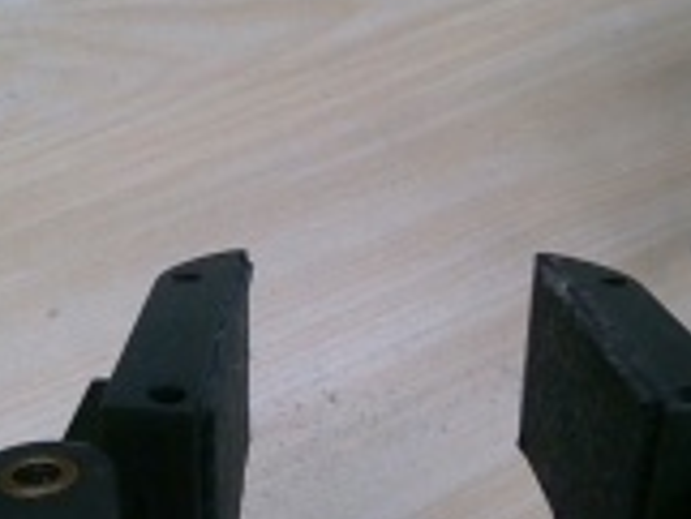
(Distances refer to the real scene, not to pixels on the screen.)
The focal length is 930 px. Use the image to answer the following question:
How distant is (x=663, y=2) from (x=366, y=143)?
12.4 centimetres

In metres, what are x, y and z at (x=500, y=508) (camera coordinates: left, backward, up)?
(-0.029, -0.172, -0.047)

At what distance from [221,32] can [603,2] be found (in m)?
0.12

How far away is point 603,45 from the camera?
274mm

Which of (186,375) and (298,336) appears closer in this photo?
(186,375)

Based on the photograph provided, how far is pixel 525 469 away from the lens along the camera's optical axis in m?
0.18

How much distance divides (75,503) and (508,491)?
0.12 metres

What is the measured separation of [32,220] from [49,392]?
43mm

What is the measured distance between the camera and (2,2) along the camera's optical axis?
0.24m

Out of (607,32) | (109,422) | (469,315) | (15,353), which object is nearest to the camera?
(109,422)

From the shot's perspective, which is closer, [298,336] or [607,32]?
[298,336]

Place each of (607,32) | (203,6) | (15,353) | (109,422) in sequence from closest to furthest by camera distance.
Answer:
(109,422), (15,353), (203,6), (607,32)

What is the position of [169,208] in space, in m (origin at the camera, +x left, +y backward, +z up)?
(0.039, -0.205, 0.011)

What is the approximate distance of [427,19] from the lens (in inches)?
10.51

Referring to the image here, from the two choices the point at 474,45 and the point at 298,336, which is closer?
the point at 298,336

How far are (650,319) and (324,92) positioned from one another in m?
0.16

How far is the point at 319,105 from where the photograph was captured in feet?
0.77

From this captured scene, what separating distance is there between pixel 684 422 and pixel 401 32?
0.20 m

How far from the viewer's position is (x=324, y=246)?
0.676ft

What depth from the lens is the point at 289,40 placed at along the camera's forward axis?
0.25m

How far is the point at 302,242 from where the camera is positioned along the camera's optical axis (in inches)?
8.09

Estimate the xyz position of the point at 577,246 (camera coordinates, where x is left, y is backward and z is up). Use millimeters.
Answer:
(-54, -220, 3)

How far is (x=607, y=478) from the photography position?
0.286ft
